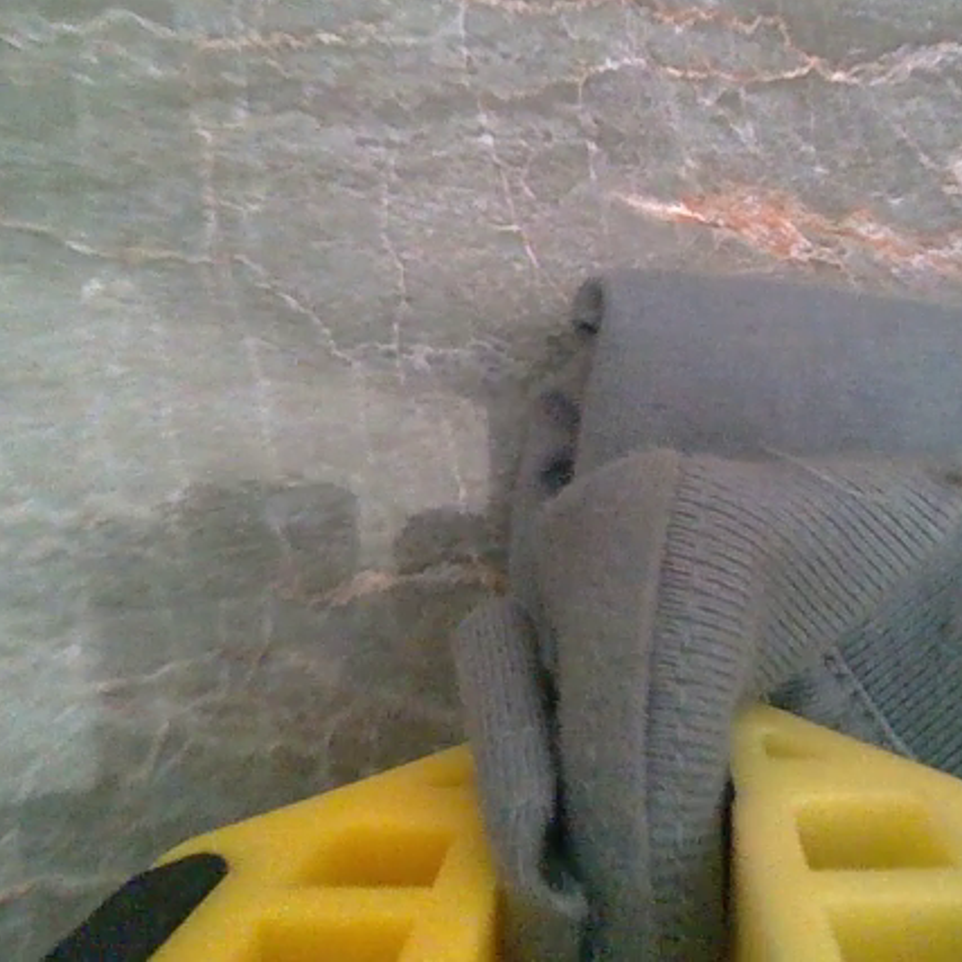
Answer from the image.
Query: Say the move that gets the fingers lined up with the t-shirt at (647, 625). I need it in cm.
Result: right by 0.2, up by 2.4
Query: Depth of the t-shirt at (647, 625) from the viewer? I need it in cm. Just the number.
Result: 7.5
